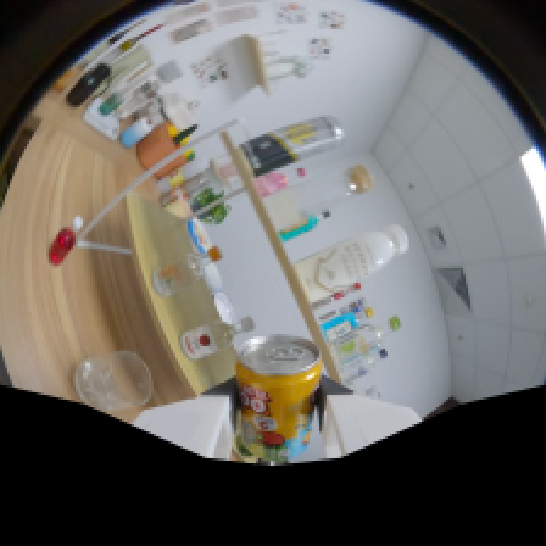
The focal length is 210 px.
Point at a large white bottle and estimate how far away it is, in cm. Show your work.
Pixel: (359, 259)
Opposite edges: (343, 239), (362, 276)
Span in the image = √((362 - 343)² + (276 - 239)²) = 42 px
Real span ≈ 4.7 cm
Distance = focal length × real span / span in the image = 210 × 4.7 / 42 = 23.5 cm
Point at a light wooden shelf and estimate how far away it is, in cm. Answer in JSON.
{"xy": [274, 232], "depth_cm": 21.6}
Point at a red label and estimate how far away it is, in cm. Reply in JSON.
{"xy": [208, 342], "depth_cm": 23.8}
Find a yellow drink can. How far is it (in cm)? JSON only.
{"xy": [279, 396], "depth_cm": 9.3}
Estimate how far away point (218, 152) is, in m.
1.257
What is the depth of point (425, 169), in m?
1.351
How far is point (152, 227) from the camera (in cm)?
29.1
